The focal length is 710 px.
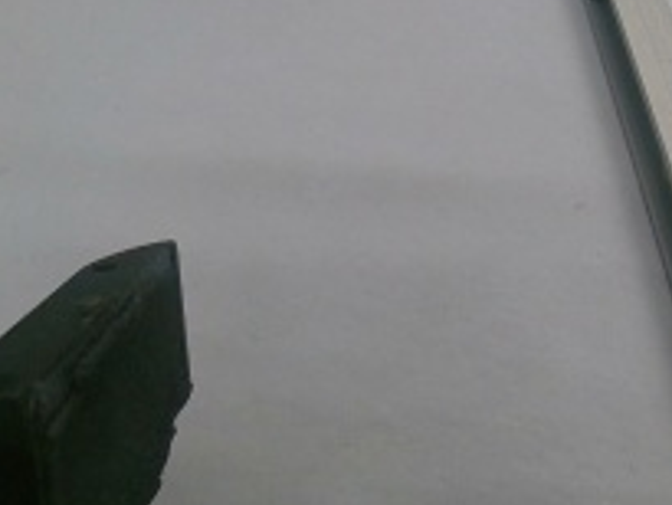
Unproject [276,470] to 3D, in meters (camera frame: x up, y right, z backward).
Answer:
(-0.037, -0.010, -0.120)

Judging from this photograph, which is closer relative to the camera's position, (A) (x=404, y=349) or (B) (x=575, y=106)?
(A) (x=404, y=349)

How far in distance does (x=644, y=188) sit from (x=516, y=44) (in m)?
0.06

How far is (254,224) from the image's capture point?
150 mm

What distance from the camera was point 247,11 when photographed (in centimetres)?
18.9

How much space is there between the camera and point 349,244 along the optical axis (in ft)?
0.49

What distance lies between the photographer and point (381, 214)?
0.15m

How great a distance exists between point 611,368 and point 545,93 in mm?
77

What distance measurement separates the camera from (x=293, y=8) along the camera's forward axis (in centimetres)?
19.1

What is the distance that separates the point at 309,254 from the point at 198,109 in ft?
0.15

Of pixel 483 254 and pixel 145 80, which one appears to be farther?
pixel 145 80

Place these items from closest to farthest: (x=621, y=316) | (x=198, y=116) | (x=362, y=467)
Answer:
(x=362, y=467) → (x=621, y=316) → (x=198, y=116)

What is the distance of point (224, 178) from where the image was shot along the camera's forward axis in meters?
0.16

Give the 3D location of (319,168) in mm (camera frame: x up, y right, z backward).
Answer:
(18, -3, -159)

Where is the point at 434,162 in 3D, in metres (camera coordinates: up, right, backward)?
(0.021, 0.023, -0.162)

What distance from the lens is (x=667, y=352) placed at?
0.14 m

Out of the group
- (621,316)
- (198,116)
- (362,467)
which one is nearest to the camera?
(362,467)

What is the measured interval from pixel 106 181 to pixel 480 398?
0.09 metres

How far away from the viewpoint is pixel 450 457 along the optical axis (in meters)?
0.12

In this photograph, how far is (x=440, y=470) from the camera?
0.12m

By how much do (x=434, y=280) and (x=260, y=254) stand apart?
0.04 metres

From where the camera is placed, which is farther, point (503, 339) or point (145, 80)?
point (145, 80)

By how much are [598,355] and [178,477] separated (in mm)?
81
